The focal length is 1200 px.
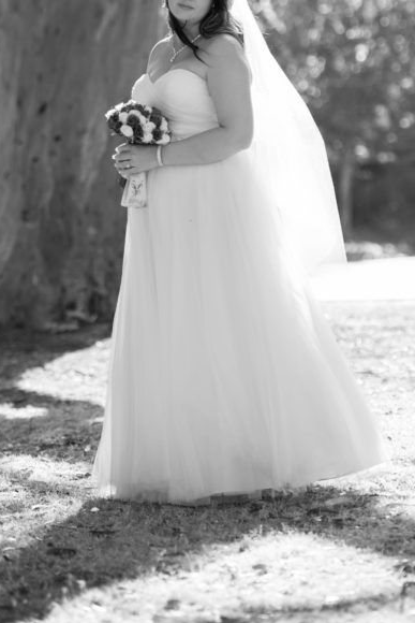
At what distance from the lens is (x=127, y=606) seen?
378 cm

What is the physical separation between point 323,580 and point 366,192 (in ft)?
94.2

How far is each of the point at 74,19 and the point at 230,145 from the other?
19.0 ft

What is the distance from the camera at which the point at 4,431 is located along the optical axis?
273 inches

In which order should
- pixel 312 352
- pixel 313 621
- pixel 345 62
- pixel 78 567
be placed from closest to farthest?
pixel 313 621 → pixel 78 567 → pixel 312 352 → pixel 345 62

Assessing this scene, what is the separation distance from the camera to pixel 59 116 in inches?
410

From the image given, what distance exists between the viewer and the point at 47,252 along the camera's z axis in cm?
1055

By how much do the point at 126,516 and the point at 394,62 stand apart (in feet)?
80.2

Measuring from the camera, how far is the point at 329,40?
27.4 metres

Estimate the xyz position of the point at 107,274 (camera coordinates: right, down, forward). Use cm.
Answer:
(-89, -33, 1077)

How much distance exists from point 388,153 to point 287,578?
29645 millimetres

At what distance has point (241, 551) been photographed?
431 cm

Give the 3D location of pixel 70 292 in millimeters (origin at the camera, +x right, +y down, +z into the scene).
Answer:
(-1196, -166, 10559)

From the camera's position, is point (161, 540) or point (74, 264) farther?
point (74, 264)

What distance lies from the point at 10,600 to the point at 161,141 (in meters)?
2.01

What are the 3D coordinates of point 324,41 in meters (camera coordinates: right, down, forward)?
(2.69, -6.22, 27.40)

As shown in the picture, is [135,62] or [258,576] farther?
[135,62]

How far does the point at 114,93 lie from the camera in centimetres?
1053

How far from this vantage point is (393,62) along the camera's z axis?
27.9 metres

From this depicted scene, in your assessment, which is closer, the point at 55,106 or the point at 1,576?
the point at 1,576

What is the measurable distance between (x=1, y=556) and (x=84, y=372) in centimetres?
447

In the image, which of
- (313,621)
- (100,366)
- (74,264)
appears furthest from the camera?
(74,264)

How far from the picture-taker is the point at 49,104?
10416mm
